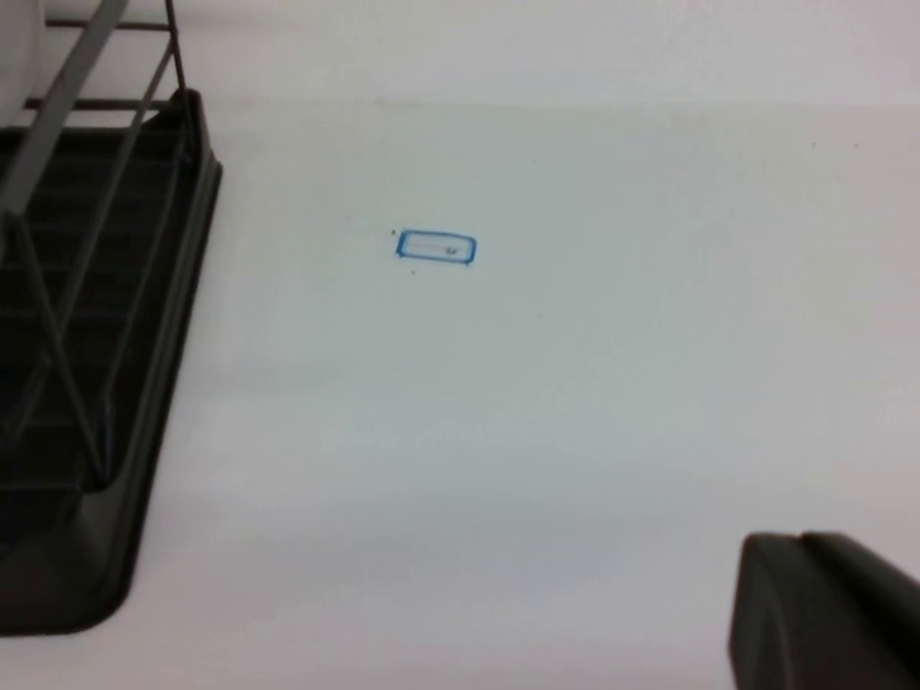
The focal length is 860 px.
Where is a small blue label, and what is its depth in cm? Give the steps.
Position in the image: (436, 247)
Opposite edges: (396, 241), (476, 251)
Size in pixels = sqrt((476 - 396)^2 + (251 - 241)^2) = 81 px
Actual size ≈ 3.9 cm
Depth = focal length * actual size / size in pixels = 860 * 3.9 / 81 = 41.4 cm
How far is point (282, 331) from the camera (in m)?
0.366
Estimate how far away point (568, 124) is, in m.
0.511
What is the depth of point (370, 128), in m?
0.496
